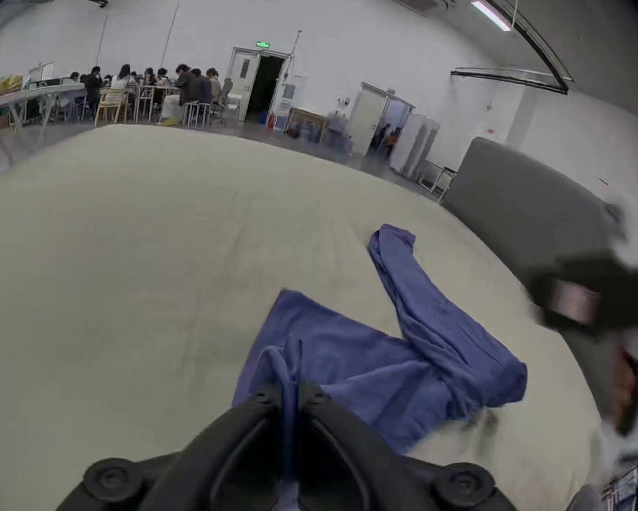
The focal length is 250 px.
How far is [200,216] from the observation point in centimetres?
38.0

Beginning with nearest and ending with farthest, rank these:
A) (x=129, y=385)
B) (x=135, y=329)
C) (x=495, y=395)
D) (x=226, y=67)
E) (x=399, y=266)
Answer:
(x=129, y=385) → (x=135, y=329) → (x=495, y=395) → (x=399, y=266) → (x=226, y=67)

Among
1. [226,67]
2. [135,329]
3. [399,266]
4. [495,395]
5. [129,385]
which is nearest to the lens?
[129,385]

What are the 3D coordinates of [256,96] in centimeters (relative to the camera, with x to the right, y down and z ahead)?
(-165.4, -461.6, 599.2)

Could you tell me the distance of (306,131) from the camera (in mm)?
5923

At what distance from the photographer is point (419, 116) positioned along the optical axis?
5895 mm

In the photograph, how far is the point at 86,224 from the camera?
0.858ft

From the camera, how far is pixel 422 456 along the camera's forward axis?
0.566ft

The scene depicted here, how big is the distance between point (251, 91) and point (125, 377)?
7474 mm

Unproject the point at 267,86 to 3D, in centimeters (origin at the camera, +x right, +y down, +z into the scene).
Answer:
(-130.7, -485.1, 584.7)

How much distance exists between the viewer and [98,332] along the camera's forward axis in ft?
0.515

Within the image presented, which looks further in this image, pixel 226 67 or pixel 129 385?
pixel 226 67

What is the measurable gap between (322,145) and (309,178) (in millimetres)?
6002

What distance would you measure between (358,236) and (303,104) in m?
6.935

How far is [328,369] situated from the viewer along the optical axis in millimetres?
228

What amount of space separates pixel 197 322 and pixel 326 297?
0.547 ft

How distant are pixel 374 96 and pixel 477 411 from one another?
7778 mm

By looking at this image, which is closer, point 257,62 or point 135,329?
point 135,329

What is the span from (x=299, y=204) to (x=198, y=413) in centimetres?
47.7

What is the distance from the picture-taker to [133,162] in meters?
0.502

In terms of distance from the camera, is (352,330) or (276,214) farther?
(276,214)

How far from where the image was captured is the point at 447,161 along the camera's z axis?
7.433m

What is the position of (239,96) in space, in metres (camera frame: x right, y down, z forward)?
(-1.997, -4.335, 5.536)
